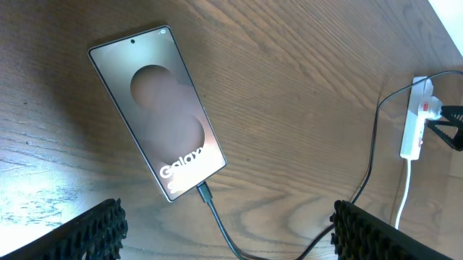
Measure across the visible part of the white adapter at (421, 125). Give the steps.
Actual size ≈ 20.1 cm
Opposite edges: (416, 158), (429, 79)
Apparent size = √((429 - 416)² + (158 - 79)²) = 80 px
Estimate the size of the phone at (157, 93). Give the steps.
Actual size ≈ 16.1 cm
Opposite edges: (126, 37), (204, 179)
Apparent size = √((204 - 126)² + (179 - 37)²) = 162 px
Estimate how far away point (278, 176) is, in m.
0.342
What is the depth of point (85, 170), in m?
0.206
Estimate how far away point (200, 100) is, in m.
0.262
